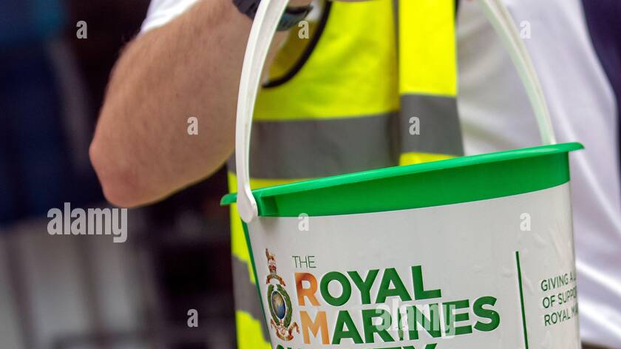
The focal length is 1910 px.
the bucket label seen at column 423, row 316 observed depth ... 1.44 m.
